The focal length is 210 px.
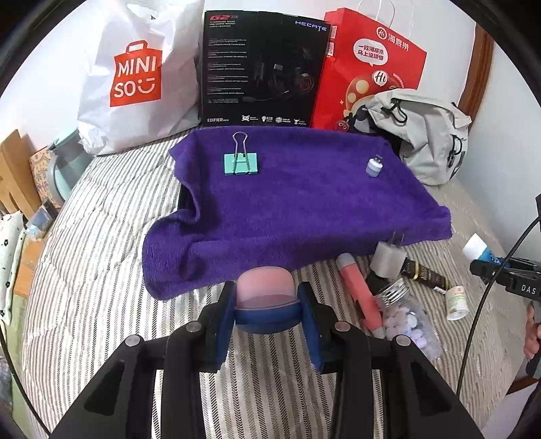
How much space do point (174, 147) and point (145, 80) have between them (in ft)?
0.394

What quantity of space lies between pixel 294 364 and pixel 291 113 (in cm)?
39.2

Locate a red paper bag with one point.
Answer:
[372, 64]

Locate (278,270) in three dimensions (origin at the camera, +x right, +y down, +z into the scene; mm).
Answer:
(6, 21, 116)

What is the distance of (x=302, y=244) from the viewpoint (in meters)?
0.162

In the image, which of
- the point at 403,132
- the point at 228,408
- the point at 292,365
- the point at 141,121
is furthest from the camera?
the point at 403,132

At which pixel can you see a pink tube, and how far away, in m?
[360,294], 0.162 m

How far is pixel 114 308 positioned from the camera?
139mm

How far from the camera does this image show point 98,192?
22.5 centimetres

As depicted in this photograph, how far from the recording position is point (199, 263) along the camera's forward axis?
0.491 feet

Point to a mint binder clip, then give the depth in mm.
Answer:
(241, 159), 248 mm

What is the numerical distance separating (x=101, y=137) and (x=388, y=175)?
500 mm

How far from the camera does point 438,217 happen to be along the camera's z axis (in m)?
0.213

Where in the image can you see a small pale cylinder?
(374, 166)

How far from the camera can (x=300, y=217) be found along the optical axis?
21.9 cm

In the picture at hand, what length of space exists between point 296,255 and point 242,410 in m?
0.131

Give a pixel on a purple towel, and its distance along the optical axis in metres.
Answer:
[287,209], 0.224 metres

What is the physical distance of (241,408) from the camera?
0.354 ft

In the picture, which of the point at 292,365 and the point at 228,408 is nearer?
the point at 228,408

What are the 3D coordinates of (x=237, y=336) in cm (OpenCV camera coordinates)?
(-2.2, 7.8, 14.4)

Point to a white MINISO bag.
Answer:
(135, 74)

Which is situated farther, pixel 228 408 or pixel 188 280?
pixel 188 280

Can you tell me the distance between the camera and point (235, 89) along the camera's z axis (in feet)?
0.970
